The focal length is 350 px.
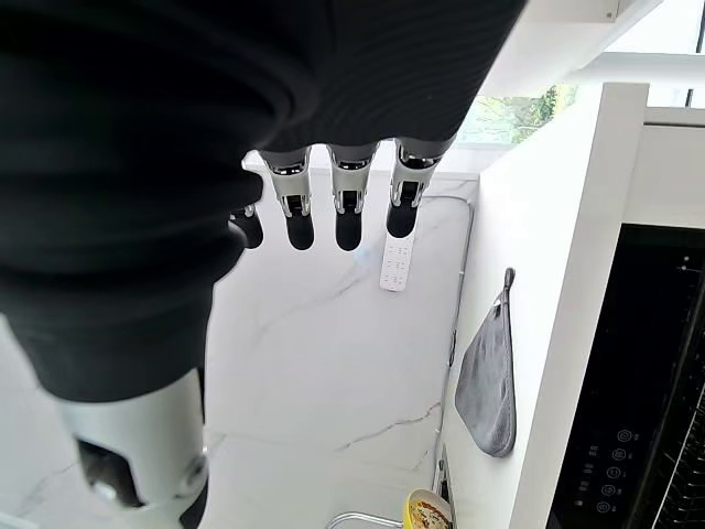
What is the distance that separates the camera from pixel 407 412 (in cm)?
94.2

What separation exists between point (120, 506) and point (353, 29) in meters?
0.101

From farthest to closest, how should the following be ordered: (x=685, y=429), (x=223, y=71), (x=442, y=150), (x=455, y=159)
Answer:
(x=455, y=159), (x=685, y=429), (x=442, y=150), (x=223, y=71)

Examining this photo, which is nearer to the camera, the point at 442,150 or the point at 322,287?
the point at 442,150

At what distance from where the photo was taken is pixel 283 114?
7.1cm

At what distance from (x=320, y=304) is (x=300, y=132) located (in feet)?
2.781

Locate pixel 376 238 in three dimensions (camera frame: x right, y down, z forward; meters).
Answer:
(0.101, -0.106, 0.866)

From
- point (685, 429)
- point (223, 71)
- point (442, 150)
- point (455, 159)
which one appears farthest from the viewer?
point (455, 159)

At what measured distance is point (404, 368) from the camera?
3.011ft

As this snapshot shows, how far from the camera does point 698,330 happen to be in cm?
34.6

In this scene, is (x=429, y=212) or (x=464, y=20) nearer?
(x=464, y=20)

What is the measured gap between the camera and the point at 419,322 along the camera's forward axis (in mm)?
883

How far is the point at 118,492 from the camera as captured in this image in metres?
0.066

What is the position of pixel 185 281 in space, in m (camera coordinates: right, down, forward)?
(-0.026, 0.000, 0.061)

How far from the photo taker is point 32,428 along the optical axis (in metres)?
0.862

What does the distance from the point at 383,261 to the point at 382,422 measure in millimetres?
450

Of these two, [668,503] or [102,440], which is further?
[668,503]

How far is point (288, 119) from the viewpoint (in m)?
0.074

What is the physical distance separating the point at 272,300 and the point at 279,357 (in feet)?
0.551

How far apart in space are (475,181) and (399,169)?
0.730 meters

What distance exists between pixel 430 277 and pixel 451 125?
783mm

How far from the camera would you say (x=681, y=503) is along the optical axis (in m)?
0.388

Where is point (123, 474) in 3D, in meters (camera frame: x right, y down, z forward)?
(-0.040, 0.036, 0.066)
